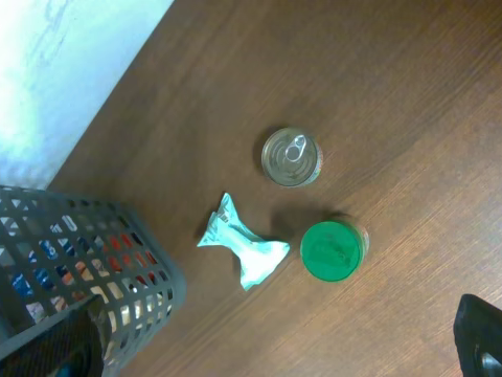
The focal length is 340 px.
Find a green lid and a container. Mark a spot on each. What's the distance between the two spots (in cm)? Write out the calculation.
Green lid: pixel (333, 251), depth ≈ 36.5 cm
Container: pixel (291, 151), depth ≈ 43.4 cm
Gap in the image plane ≈ 12.3 cm
Depth gap = 43.4 − 36.5 = 6.9 cm
Distance = √(gap in the image plane² + depth gap²) = √(12.3² + 6.9²) = 14.1 cm
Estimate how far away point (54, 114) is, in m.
0.530
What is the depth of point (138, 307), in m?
0.410
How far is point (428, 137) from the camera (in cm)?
40.8
